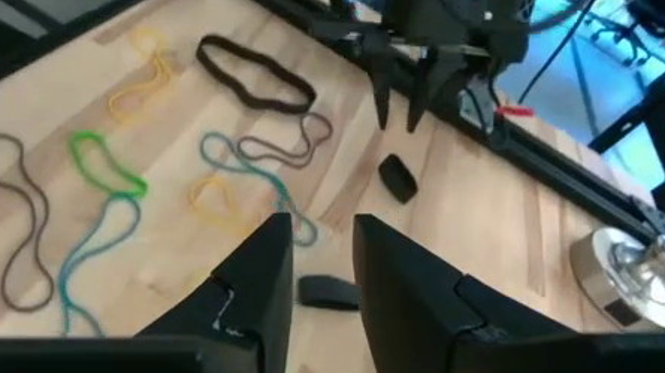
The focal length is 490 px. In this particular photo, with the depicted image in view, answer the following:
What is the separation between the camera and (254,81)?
1.713 feet

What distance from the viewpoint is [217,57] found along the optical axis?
1.692 ft

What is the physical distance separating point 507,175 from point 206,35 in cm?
41.7

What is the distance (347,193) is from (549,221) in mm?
293

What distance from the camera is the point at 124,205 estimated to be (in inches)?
13.98

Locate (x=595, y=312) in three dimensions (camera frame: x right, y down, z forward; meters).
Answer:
(0.281, 0.135, 0.558)

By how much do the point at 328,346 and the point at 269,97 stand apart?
0.27 m

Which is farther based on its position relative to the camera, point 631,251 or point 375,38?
point 631,251

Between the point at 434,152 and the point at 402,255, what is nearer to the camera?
the point at 402,255

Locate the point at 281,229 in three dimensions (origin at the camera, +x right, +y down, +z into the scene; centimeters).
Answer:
(-1.0, 0.8, 9.5)

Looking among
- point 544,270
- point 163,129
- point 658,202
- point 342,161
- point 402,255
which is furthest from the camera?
point 658,202

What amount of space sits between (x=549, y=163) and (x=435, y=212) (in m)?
0.26

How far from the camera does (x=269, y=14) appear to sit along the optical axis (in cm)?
62.5

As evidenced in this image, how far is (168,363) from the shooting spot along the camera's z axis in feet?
0.11

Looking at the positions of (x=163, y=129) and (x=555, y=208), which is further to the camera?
(x=555, y=208)

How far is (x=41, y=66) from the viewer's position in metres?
0.39

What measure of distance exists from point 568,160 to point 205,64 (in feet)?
1.74

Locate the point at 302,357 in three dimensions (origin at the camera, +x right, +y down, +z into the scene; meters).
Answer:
(-0.022, 0.122, 0.355)

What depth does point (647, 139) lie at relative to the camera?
147.0 centimetres

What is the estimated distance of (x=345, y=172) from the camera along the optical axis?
19.79 inches

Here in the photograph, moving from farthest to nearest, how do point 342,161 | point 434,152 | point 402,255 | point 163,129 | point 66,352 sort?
1. point 434,152
2. point 342,161
3. point 163,129
4. point 402,255
5. point 66,352

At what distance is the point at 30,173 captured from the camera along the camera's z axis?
33.2 cm

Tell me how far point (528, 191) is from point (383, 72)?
33.0 cm
